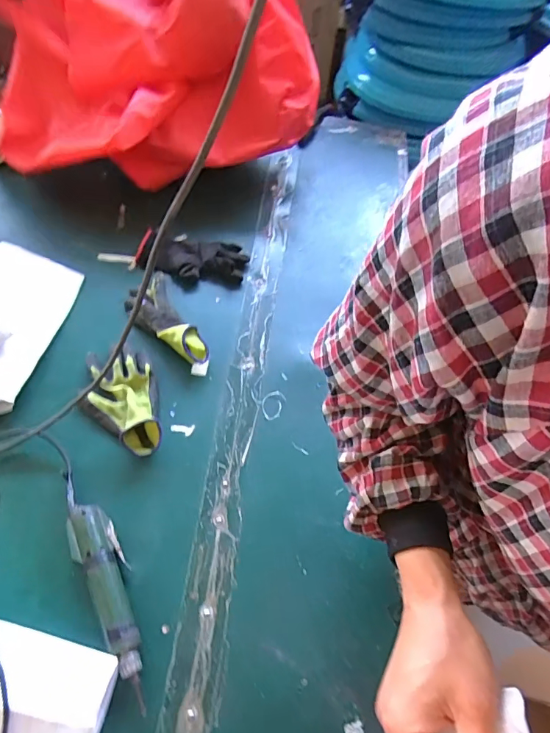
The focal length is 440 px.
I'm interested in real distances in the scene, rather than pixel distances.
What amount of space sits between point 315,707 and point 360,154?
1.056 meters

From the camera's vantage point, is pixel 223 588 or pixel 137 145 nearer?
pixel 223 588

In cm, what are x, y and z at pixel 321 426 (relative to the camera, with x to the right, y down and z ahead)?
(7.0, 9.6, 67.8)

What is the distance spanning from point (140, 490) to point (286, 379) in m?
0.283

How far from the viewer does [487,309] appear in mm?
185

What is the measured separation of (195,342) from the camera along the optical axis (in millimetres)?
703

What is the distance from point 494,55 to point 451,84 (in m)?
0.111

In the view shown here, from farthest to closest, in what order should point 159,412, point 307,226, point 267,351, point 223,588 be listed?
1. point 307,226
2. point 267,351
3. point 159,412
4. point 223,588

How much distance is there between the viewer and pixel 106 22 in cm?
76.9

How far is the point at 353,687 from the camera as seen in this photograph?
508 millimetres

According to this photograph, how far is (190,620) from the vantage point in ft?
1.752

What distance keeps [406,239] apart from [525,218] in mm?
55

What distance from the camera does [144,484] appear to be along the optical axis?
61.2 centimetres

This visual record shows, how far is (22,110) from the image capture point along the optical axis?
0.852 metres

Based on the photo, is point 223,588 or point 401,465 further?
point 223,588

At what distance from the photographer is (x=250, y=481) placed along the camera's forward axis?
2.075ft

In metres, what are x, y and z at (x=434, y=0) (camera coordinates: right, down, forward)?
(0.367, -0.839, 1.134)

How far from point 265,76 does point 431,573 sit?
83.1cm

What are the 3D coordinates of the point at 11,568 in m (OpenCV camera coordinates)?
(-0.352, 0.271, 0.553)

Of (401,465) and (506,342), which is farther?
(401,465)

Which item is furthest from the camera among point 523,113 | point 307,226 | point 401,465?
point 307,226

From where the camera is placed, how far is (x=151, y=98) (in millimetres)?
786

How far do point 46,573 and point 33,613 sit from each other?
0.167 ft
